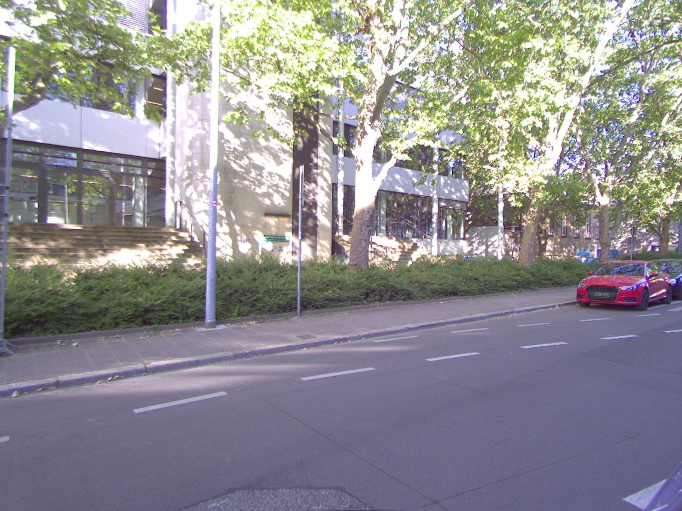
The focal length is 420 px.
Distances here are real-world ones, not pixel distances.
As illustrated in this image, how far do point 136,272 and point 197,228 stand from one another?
8.35 m

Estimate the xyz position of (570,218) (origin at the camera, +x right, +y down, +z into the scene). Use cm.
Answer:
(2570, -401, 4644)

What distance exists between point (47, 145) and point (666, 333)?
21280 millimetres

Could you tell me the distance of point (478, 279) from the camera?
46.4 feet

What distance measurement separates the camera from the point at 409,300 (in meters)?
11.6

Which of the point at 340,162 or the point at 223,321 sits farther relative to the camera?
the point at 340,162

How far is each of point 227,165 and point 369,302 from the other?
30.1ft

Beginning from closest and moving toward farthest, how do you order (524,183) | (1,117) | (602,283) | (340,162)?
(1,117) < (602,283) < (524,183) < (340,162)

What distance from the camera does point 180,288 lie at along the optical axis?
27.9 ft

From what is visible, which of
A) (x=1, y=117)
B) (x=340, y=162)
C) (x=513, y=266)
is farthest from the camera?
(x=340, y=162)

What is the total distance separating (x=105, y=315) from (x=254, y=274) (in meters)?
3.17

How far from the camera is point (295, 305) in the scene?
954cm

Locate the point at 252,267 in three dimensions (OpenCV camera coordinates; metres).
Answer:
(-2.11, 0.26, 10.21)

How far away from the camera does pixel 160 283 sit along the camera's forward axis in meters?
8.68

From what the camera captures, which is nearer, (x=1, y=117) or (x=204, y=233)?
(x=1, y=117)

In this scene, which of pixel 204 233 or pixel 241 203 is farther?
pixel 241 203

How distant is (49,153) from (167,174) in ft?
24.1

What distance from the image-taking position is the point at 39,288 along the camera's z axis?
23.1ft

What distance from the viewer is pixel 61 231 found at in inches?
551

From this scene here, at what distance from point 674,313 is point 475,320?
5.46 m

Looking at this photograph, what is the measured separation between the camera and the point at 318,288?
33.6 ft

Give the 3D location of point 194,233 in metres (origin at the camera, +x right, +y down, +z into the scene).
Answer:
(-5.71, -0.81, 16.78)

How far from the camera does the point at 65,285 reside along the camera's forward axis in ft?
24.4
